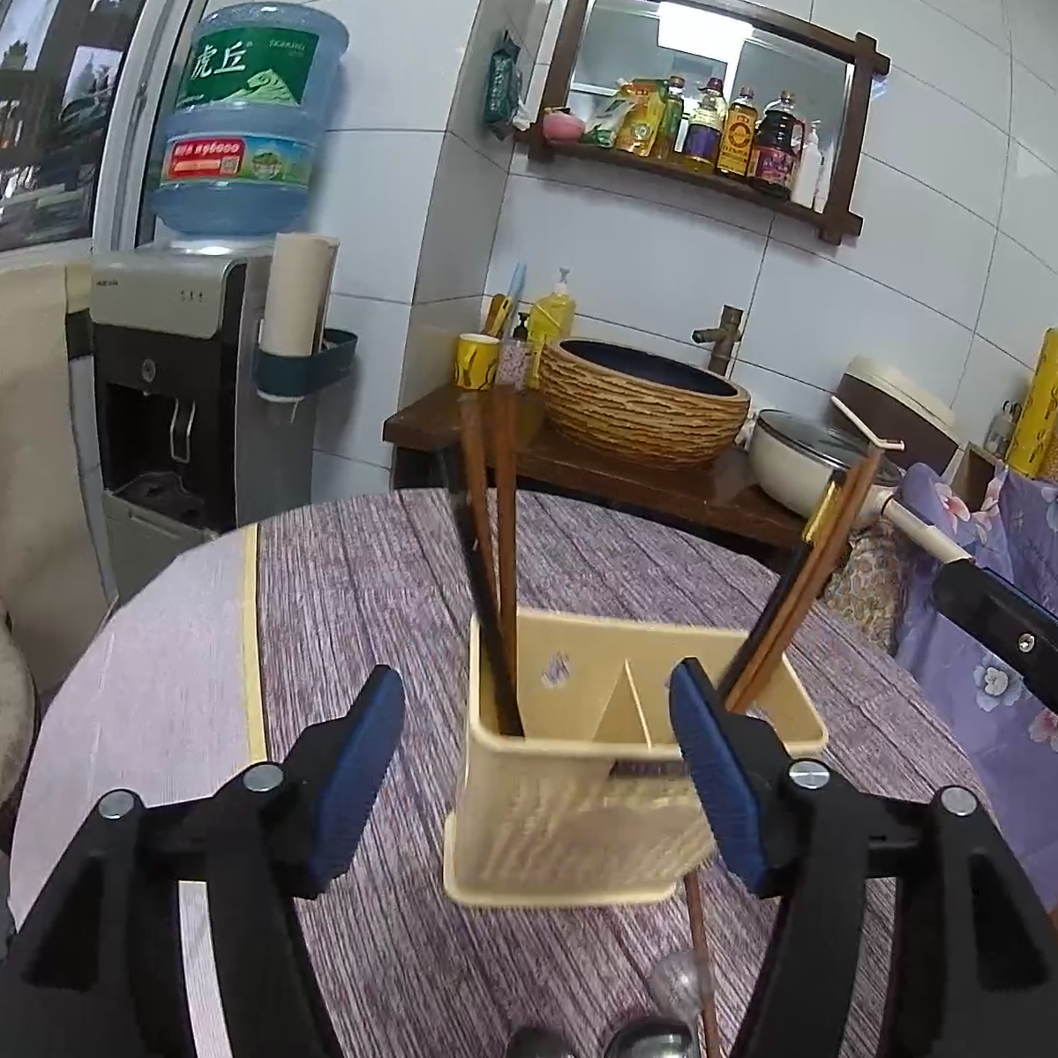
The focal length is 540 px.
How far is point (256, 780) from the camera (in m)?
0.07
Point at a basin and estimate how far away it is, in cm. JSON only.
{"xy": [645, 398], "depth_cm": 77.9}
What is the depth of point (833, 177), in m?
0.85
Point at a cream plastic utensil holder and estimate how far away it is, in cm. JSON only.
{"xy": [579, 813], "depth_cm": 18.5}
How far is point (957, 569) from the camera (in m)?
0.13
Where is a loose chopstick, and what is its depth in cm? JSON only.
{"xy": [700, 962], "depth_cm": 21.2}
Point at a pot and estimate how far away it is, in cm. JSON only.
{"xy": [817, 468], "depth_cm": 74.5}
